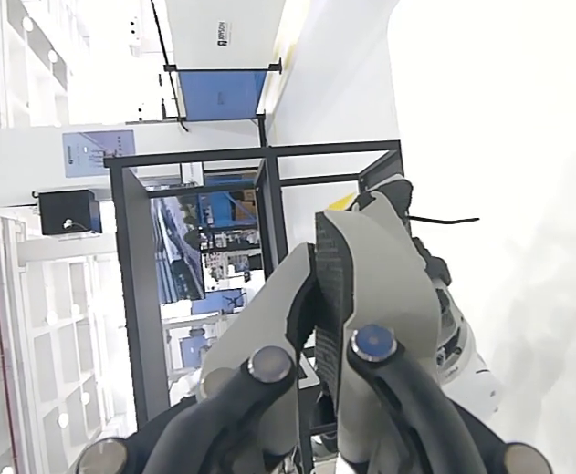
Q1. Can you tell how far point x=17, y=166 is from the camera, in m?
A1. 2.98

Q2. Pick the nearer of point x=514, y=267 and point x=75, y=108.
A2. point x=514, y=267

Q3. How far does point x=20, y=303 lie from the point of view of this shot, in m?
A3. 4.06

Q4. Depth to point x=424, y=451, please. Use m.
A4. 0.07

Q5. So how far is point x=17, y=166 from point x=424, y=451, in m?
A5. 3.45

